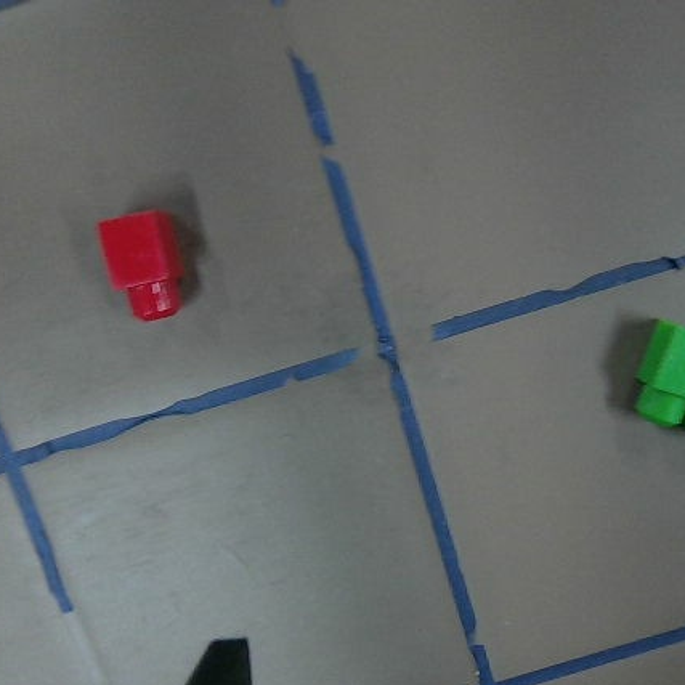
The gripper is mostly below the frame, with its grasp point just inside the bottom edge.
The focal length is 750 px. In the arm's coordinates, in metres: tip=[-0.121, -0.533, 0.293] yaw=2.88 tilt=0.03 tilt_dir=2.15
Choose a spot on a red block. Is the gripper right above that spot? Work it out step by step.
Red block: at (143, 265)
Where the gripper would land: (428, 417)
Error right in the image ≈ -0.152 m
Error up in the image ≈ 0.093 m
Image right, in the arm's axes = (cos(yaw), sin(yaw)) = (cos(2.88), sin(2.88)) = (-0.966, 0.259)
Image up, in the arm's axes = (-sin(yaw), cos(yaw)) = (-0.259, -0.966)
Move = error right * image right + error up * image up = -0.152 * (-0.966, 0.259) + 0.093 * (-0.259, -0.966) = (0.123, -0.129) m
Goal = tip + move = (-0.121, -0.533) + (0.123, -0.129) = (0.002, -0.662) m
Length of the move = sqrt(0.123^2 + (-0.129)^2) = 0.178 m
Lined up (within 0.02 m)? 0.178 >= 0.02, so no
